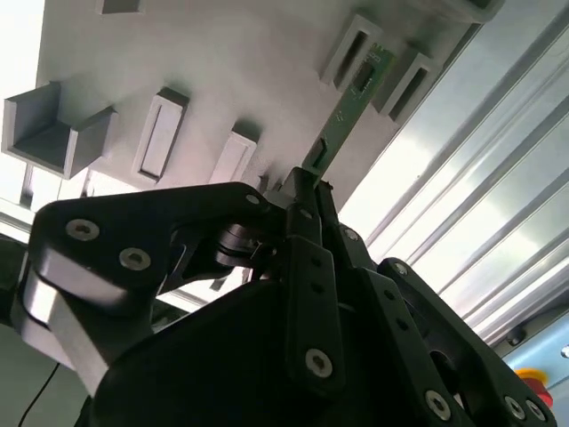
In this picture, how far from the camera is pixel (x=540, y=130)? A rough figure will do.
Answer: approx. 22 centimetres
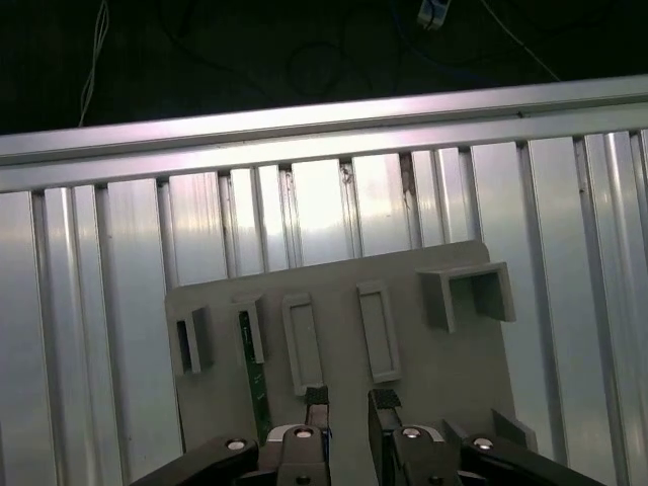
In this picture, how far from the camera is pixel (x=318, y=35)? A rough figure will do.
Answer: approx. 110 centimetres
